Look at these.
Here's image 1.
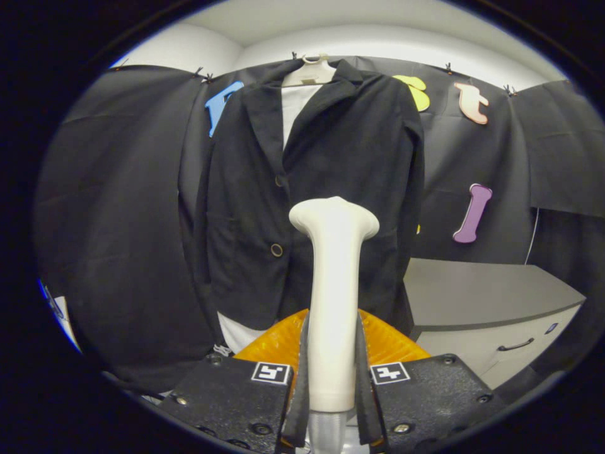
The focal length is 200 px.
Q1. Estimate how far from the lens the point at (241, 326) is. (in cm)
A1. Approx. 37 centimeters.

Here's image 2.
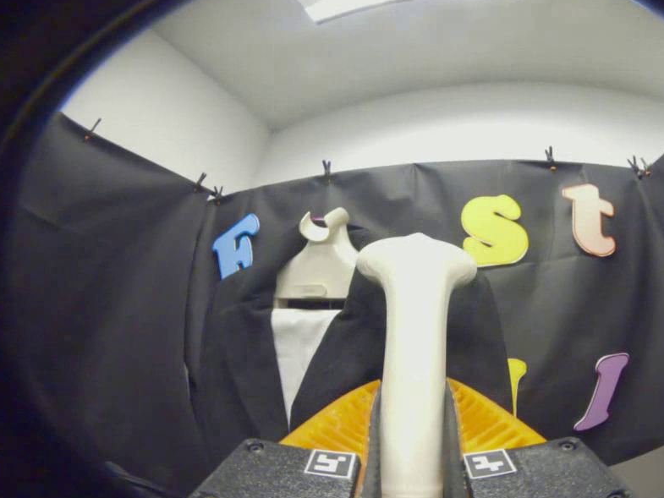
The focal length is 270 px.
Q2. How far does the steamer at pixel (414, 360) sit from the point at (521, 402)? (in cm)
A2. Approx. 68 centimeters.

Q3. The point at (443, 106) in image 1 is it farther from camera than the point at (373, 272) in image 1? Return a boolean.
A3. True

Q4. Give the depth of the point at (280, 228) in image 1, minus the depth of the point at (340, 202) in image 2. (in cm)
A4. -67 centimeters.

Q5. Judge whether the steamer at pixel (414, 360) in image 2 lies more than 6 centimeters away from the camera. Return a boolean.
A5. True

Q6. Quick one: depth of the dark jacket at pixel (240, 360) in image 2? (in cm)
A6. Approx. 28 centimeters.

